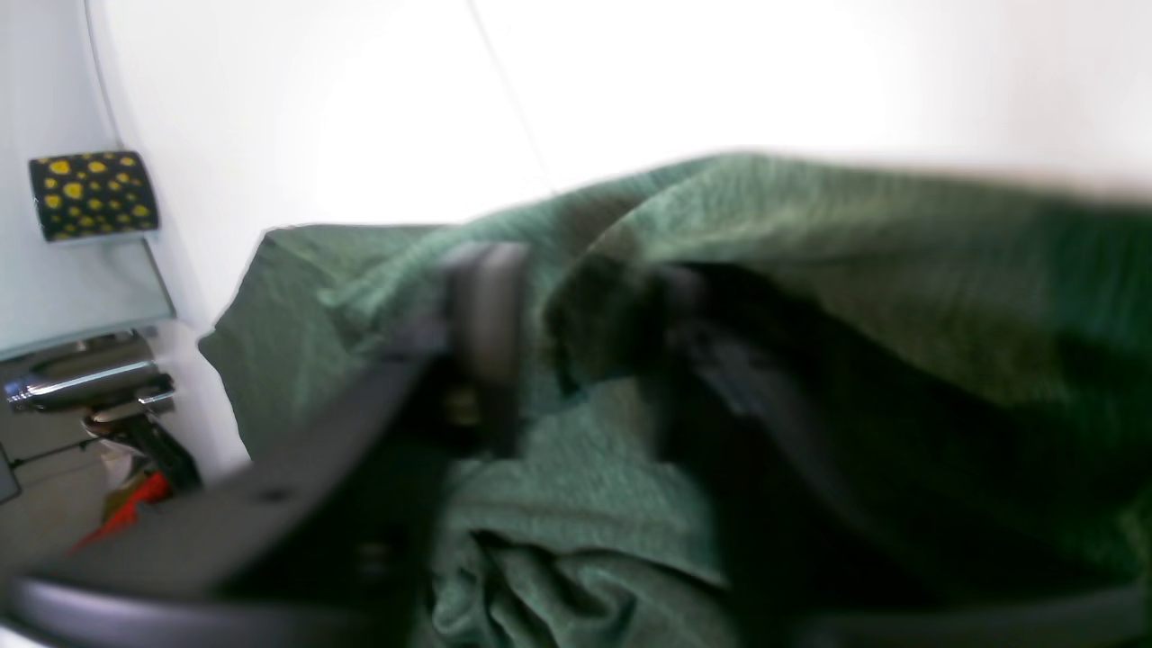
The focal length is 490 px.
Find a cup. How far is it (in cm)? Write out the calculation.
Location: (91, 195)
Edge pixels: (89, 153), (98, 235)
Span in pixels = √((98 - 89)² + (235 - 153)²) = 82 px
Actual span ≈ 8.3 cm
Depth = focal length × actual span / span in pixels = 490 × 8.3 / 82 = 49.6 cm
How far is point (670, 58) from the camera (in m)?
0.120
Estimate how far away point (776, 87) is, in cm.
10.6
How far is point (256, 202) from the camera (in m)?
0.315
